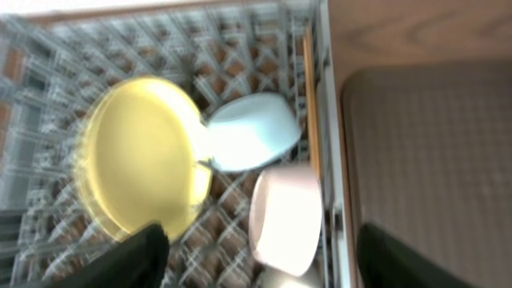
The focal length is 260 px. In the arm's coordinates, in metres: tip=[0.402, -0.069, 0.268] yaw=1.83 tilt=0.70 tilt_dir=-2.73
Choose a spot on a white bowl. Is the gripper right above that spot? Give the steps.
White bowl: pixel (288, 216)
Going straight down, the gripper lands at: (277, 218)
Error right in the image ~ 0.011 m
Error up in the image ~ 0.002 m
Image right, in the arm's axes = (cos(yaw), sin(yaw)) = (cos(1.83), sin(1.83)) = (-0.256, 0.967)
Image up, in the arm's axes = (-sin(yaw), cos(yaw)) = (-0.967, -0.256)
Move = error right * image right + error up * image up = 0.011 * (-0.256, 0.967) + 0.002 * (-0.967, -0.256) = (-0.005, 0.010) m
Target = tip + move = (0.402, -0.069) + (-0.005, 0.010) = (0.397, -0.059) m
Length of the move = sqrt((-0.005)**2 + 0.010**2) = 0.011 m
Lined up (within 0.02 m)? 0.011 < 0.02, so yes
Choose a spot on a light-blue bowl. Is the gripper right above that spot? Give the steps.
Light-blue bowl: pixel (252, 132)
Going straight down, the gripper lands at: (277, 218)
Error right in the image ~ -0.026 m
Error up in the image ~ 0.086 m
Image right, in the arm's axes = (cos(yaw), sin(yaw)) = (cos(1.83), sin(1.83)) = (-0.256, 0.967)
Image up, in the arm's axes = (-sin(yaw), cos(yaw)) = (-0.967, -0.256)
Move = error right * image right + error up * image up = -0.026 * (-0.256, 0.967) + 0.086 * (-0.967, -0.256) = (-0.077, -0.047) m
Target = tip + move = (0.402, -0.069) + (-0.077, -0.047) = (0.325, -0.116) m
Length of the move = sqrt((-0.077)**2 + (-0.047)**2) = 0.090 m
Lined up (within 0.02 m)? 0.090 >= 0.02, so no
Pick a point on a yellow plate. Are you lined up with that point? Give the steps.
Yellow plate: pixel (145, 156)
Going straight down, the gripper lands at: (277, 218)
Error right in the image ~ -0.153 m
Error up in the image ~ 0.065 m
Image right, in the arm's axes = (cos(yaw), sin(yaw)) = (cos(1.83), sin(1.83)) = (-0.256, 0.967)
Image up, in the arm's axes = (-sin(yaw), cos(yaw)) = (-0.967, -0.256)
Move = error right * image right + error up * image up = -0.153 * (-0.256, 0.967) + 0.065 * (-0.967, -0.256) = (-0.024, -0.165) m
Target = tip + move = (0.402, -0.069) + (-0.024, -0.165) = (0.378, -0.234) m
Length of the move = sqrt((-0.024)**2 + (-0.165)**2) = 0.167 m
Lined up (within 0.02 m)? 0.167 >= 0.02, so no
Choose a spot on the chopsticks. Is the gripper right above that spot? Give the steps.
Chopsticks: pixel (310, 96)
Going straight down, the gripper lands at: (277, 218)
Error right in the image ~ 0.040 m
Error up in the image ~ 0.150 m
Image right, in the arm's axes = (cos(yaw), sin(yaw)) = (cos(1.83), sin(1.83)) = (-0.256, 0.967)
Image up, in the arm's axes = (-sin(yaw), cos(yaw)) = (-0.967, -0.256)
Move = error right * image right + error up * image up = 0.040 * (-0.256, 0.967) + 0.150 * (-0.967, -0.256) = (-0.155, 0.000) m
Target = tip + move = (0.402, -0.069) + (-0.155, 0.000) = (0.247, -0.069) m
Length of the move = sqrt((-0.155)**2 + 0.000**2) = 0.155 m
Lined up (within 0.02 m)? 0.155 >= 0.02, so no
